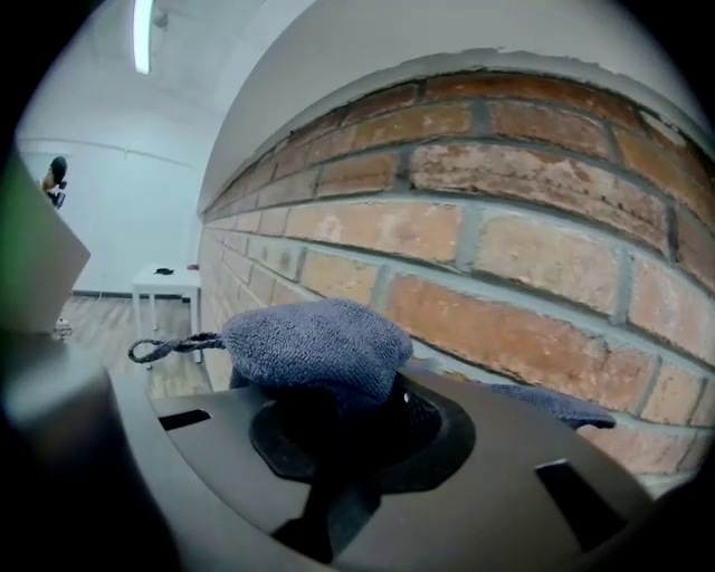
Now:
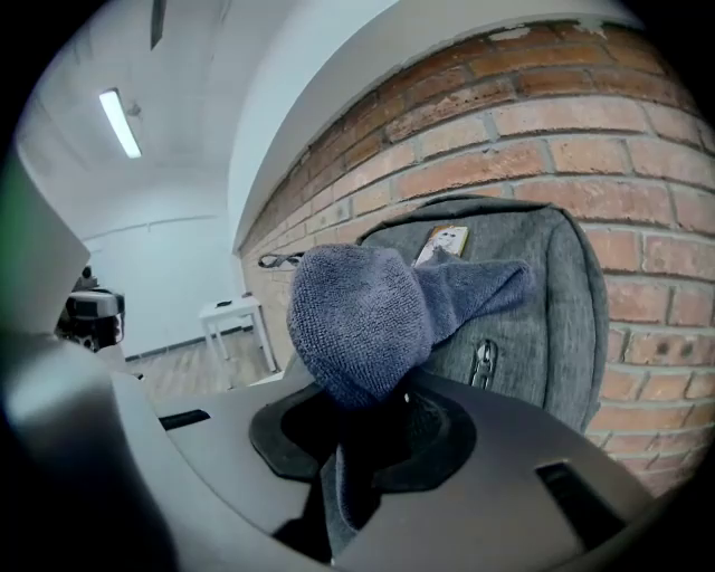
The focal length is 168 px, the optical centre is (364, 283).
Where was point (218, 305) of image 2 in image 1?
[157, 271]
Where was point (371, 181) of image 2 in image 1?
[346, 244]
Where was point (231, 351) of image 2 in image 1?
[162, 321]
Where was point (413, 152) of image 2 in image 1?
[457, 238]
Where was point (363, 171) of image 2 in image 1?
[340, 215]
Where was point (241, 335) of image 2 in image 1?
[178, 305]
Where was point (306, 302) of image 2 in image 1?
moved
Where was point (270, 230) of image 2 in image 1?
[224, 216]
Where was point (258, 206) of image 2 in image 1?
[220, 182]
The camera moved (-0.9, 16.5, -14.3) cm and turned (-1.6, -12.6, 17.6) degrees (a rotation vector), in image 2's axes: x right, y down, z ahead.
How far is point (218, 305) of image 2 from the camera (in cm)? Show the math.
In image 1: (157, 271)
Lens distortion: too large to triangulate
Depth by eye: about 147.0 cm
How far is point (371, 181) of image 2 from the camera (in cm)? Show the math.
In image 1: (346, 244)
Lens distortion: too large to triangulate
Depth by eye: about 31.2 cm
